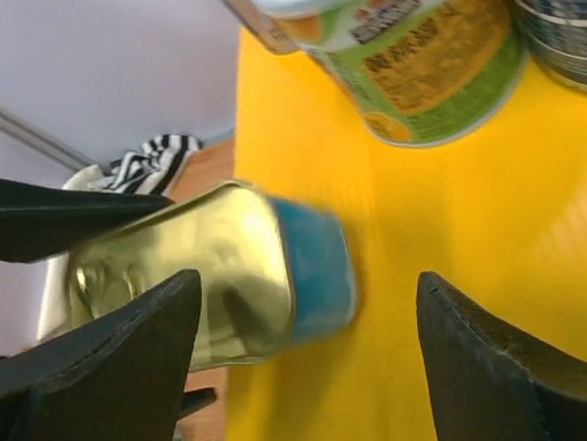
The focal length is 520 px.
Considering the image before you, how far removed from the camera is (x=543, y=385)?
0.219ft

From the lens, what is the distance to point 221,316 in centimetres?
16.2

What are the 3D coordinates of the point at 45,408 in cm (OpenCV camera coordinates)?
(-3.3, 2.5, 7.2)

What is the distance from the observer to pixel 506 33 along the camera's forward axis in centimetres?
17.5

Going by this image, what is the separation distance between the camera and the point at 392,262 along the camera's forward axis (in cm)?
18.9

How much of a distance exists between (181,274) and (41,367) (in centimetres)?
6.2

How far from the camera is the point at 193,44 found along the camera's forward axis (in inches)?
30.52

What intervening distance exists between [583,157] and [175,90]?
79.4 centimetres

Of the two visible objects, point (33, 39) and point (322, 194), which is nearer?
point (322, 194)

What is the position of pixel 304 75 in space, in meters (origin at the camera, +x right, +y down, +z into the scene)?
(0.006, -0.076, 0.271)

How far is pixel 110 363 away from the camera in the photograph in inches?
3.61

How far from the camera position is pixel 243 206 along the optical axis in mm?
161

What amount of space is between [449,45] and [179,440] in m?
0.65

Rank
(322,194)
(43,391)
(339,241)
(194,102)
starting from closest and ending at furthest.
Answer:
(43,391) → (339,241) → (322,194) → (194,102)

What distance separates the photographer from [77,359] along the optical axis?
8.8cm

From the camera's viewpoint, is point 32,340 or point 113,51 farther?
point 32,340

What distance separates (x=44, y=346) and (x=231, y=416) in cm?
12.3

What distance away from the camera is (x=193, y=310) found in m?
0.14

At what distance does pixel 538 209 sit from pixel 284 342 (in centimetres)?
9.3

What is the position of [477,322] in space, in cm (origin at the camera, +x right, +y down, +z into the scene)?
(3.7, 2.1, 10.3)

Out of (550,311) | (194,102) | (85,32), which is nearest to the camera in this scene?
(550,311)

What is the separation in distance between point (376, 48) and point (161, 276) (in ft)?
0.33

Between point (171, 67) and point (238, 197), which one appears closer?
point (238, 197)
